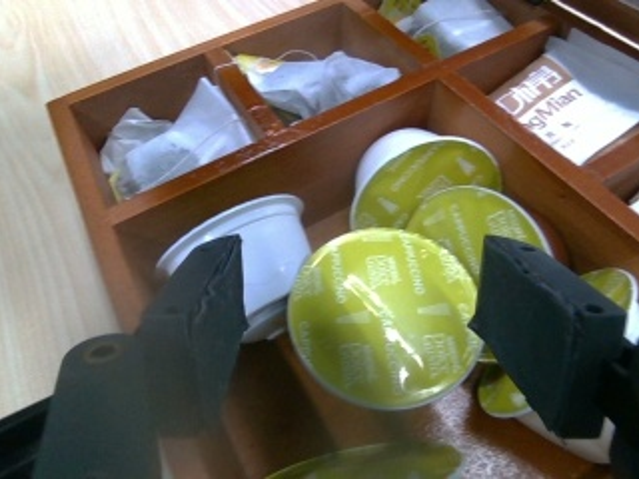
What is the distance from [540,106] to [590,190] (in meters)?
0.054

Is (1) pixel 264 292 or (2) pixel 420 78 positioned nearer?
(1) pixel 264 292

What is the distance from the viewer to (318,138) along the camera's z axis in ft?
0.476

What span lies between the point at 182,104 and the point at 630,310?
0.165 m

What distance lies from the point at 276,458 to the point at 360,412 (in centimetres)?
3.0

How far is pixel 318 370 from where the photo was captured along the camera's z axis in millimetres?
113

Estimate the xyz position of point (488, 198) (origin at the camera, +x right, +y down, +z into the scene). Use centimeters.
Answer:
(4.8, -1.2, 12.2)

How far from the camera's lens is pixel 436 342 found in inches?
4.45

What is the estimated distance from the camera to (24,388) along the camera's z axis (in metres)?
0.154

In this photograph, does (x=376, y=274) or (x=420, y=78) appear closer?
(x=376, y=274)

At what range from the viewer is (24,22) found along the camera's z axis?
0.288m

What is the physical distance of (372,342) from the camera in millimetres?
113

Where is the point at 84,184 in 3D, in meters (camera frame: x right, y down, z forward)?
(-0.073, -0.017, 0.134)

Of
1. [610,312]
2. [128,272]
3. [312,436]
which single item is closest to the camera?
[610,312]

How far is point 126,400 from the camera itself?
5.5 centimetres

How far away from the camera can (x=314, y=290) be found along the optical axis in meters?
0.122

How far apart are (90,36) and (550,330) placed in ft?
1.016
